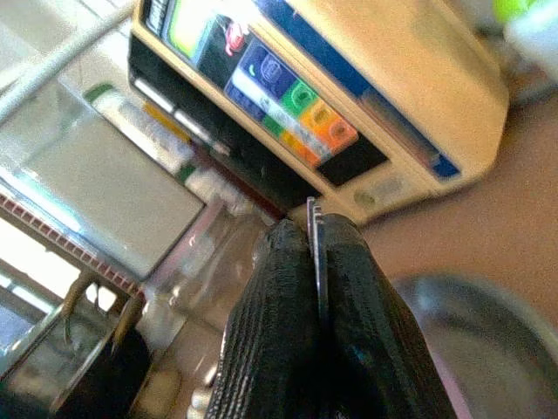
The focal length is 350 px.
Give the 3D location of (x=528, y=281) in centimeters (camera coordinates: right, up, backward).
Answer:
(13.3, -4.1, -18.5)

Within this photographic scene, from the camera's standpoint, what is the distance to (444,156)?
0.238 meters

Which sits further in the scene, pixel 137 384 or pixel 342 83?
pixel 137 384

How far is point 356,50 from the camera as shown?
0.212 metres

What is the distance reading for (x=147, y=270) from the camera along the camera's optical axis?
315 mm

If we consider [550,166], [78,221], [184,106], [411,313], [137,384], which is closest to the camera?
[411,313]

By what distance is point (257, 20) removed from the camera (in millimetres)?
230

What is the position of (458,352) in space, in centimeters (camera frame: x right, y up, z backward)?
(9.2, -7.7, -17.9)

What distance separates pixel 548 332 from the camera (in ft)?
0.426

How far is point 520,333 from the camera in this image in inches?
5.65

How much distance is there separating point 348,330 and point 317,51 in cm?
20.5

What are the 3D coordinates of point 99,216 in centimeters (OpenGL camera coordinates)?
(-15.8, -1.1, -30.2)

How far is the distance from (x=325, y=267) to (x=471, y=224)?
21.7cm

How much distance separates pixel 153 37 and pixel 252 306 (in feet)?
0.954

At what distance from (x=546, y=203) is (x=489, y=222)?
3.4 centimetres

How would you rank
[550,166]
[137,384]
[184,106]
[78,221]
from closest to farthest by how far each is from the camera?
1. [550,166]
2. [78,221]
3. [184,106]
4. [137,384]

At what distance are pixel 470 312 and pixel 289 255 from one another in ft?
0.476

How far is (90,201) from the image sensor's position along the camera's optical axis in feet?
0.991

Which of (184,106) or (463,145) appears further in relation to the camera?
(184,106)

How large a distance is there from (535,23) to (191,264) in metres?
0.299

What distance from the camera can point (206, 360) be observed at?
0.521m

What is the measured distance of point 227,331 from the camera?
62mm

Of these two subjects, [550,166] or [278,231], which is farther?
[550,166]
